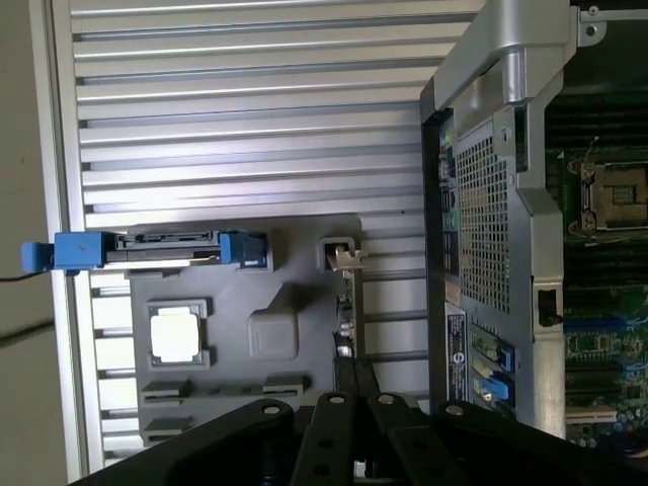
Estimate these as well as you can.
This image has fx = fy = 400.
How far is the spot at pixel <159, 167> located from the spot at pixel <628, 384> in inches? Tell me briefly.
~18.9 inches

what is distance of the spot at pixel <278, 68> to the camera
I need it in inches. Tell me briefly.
Looks like 14.7 inches.

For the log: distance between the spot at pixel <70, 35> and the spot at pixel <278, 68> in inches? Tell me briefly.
7.8 inches

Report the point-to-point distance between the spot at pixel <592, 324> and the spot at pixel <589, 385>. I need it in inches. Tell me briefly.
approx 2.2 inches

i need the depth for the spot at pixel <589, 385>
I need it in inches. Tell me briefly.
14.3 inches or so.

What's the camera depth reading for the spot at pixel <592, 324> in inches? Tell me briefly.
14.2 inches, roughly.

